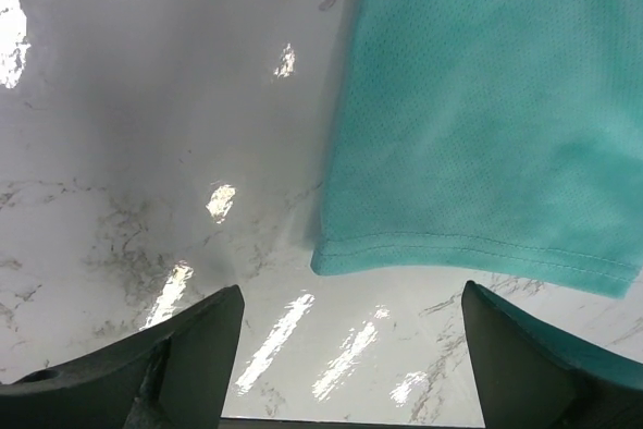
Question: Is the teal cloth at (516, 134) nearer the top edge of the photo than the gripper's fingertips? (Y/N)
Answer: Y.

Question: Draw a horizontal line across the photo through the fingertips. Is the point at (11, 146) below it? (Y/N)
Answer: N.

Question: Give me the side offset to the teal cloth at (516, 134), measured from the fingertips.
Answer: 6.1 centimetres to the right.

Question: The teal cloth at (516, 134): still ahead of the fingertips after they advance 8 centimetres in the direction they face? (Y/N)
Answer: N.

